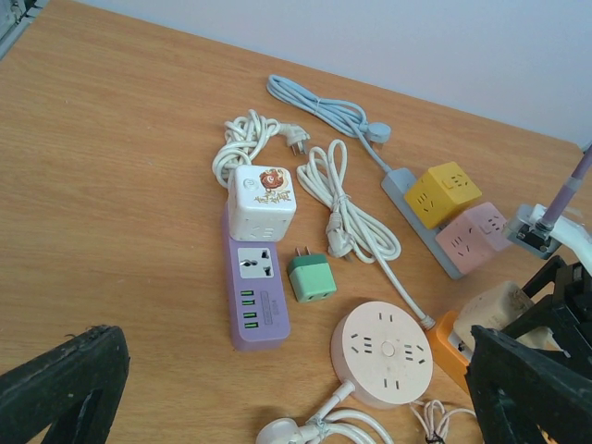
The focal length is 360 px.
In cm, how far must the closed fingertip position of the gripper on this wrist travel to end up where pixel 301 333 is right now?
28.6

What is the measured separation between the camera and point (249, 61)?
24.38 inches

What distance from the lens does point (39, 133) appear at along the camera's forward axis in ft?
1.332

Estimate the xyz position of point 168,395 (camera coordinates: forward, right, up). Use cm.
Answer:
(30.2, -10.4, -14.8)

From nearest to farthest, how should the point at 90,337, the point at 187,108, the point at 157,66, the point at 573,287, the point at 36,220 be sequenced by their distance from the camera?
the point at 90,337 → the point at 573,287 → the point at 36,220 → the point at 187,108 → the point at 157,66

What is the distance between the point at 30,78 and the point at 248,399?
46.1 cm

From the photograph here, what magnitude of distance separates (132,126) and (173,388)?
0.318 meters

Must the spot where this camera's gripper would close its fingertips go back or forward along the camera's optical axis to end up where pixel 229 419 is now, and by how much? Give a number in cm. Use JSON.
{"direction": "forward", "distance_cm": 21.0}

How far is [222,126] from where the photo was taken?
0.506 m

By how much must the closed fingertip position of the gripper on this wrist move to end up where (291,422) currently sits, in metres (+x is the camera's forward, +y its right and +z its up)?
(0.199, -0.002, -0.132)

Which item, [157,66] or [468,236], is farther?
[157,66]

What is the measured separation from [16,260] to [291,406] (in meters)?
0.282

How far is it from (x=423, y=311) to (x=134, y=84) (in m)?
0.484

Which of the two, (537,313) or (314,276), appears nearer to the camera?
(537,313)

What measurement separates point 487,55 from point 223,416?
28.61 inches

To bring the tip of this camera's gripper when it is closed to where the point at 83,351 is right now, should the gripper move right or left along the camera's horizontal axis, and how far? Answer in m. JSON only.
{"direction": "left", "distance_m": 0.046}

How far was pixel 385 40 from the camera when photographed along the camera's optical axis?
2.091ft

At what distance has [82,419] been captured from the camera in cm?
8.1

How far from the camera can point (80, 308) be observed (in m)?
0.318

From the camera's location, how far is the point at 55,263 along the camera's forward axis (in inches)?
13.09

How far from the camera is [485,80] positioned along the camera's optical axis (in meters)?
0.712

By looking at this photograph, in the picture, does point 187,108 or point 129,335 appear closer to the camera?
point 129,335

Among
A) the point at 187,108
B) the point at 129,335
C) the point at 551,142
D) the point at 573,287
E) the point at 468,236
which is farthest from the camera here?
the point at 551,142

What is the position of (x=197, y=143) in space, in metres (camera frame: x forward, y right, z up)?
(0.473, -0.125, 0.099)

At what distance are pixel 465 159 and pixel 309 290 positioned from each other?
45.0 centimetres

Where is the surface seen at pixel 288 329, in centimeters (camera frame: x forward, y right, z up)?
(33.5, -0.5, -10.2)

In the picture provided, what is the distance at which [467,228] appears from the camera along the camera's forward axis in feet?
1.397
